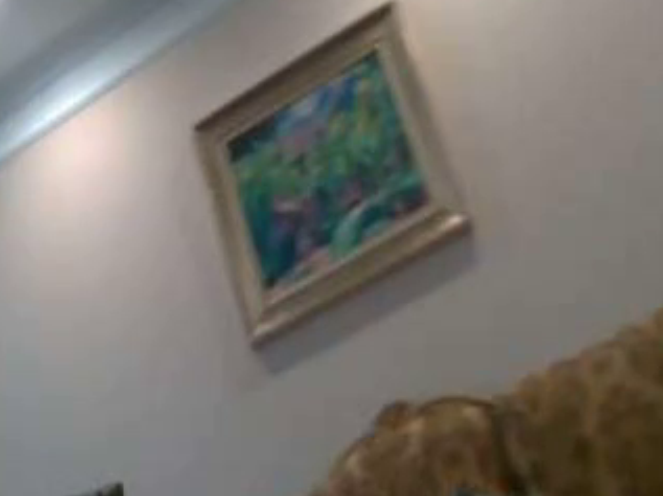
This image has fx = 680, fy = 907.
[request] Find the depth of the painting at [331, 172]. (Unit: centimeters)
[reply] Looks like 232.3 centimeters.
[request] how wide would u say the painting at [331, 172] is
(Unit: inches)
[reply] It measures about 30.2 inches.
